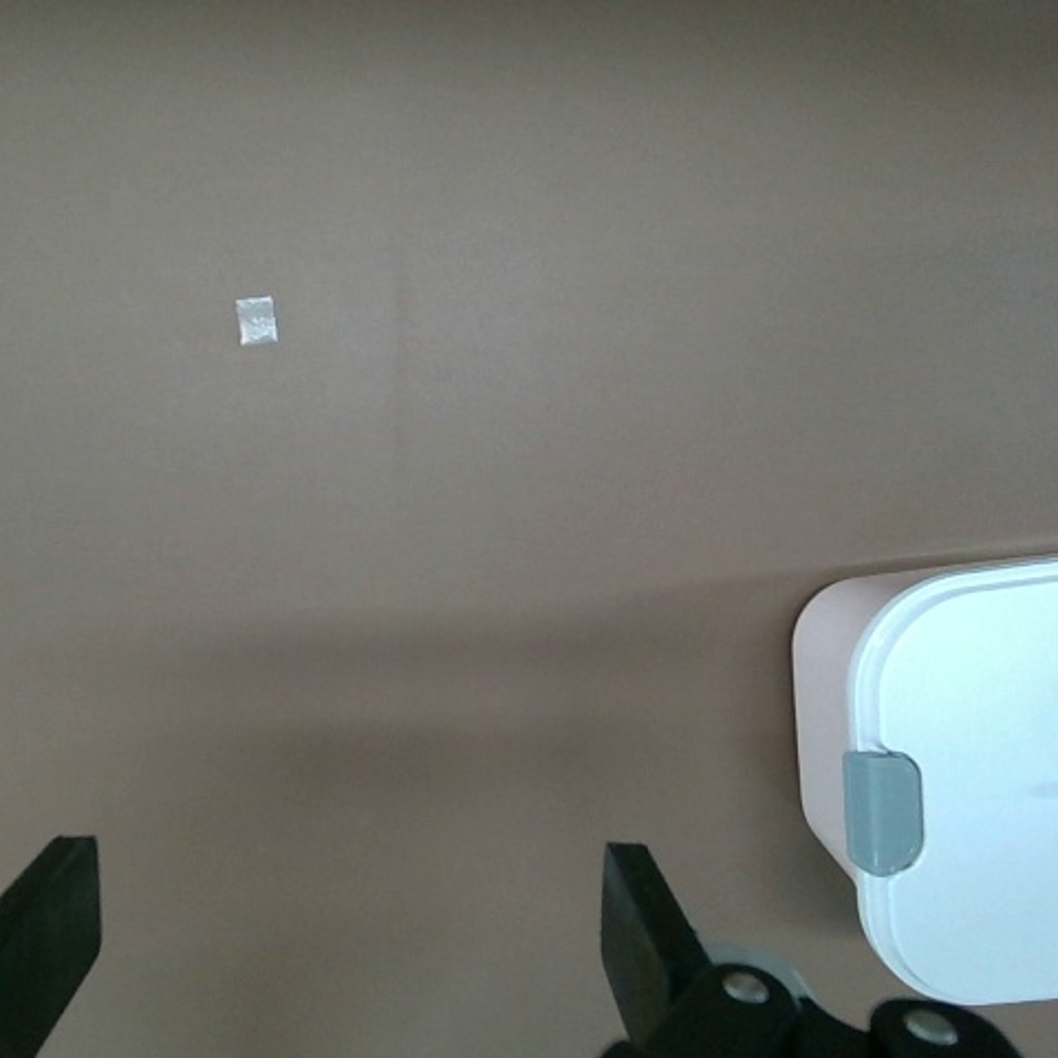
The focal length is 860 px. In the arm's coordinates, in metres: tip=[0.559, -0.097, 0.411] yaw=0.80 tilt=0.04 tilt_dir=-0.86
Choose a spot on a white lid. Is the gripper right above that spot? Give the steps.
White lid: at (981, 666)
Going straight down, the gripper lands at: (395, 552)
Gap right in the image ≈ 0.304 m
Gap up in the image ≈ -0.045 m
Image right, in the arm's axes = (cos(yaw), sin(yaw)) = (cos(0.80), sin(0.80)) = (0.697, 0.717)
Image up, in the arm's axes = (-sin(yaw), cos(yaw)) = (-0.717, 0.697)
Move = gap right * image right + gap up * image up = 0.304 * (0.697, 0.717) + (-0.045) * (-0.717, 0.697) = (0.244, 0.187) m
Target = tip + move = (0.559, -0.097) + (0.244, 0.187) = (0.803, 0.090) m
Distance to move = sqrt(0.244^2 + 0.187^2) = 0.307 m
Lined up (within 0.02 m)? 0.307 >= 0.02, so no
